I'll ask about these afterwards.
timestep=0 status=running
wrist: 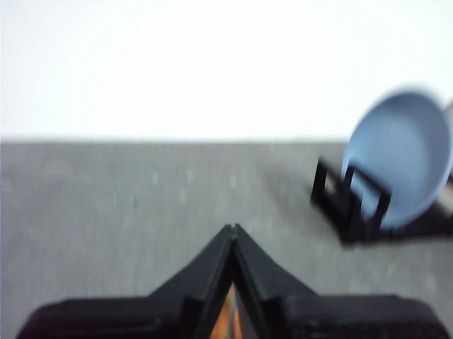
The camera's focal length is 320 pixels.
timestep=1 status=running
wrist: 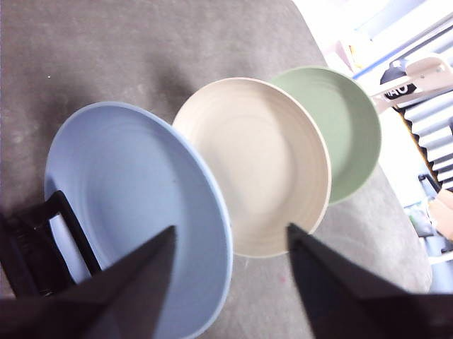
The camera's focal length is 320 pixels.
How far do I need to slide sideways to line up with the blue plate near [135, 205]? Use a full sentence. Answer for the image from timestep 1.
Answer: To line the gripper up with the blue plate near [135, 205], it needs to move 84 mm left.
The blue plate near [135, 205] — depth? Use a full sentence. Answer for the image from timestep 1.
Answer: From where the picture was taken, the blue plate near [135, 205] is about 279 mm away.
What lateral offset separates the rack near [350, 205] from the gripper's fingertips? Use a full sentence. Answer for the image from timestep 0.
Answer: The side-to-side move that centers the gripper on the rack near [350, 205] is 158 mm right.
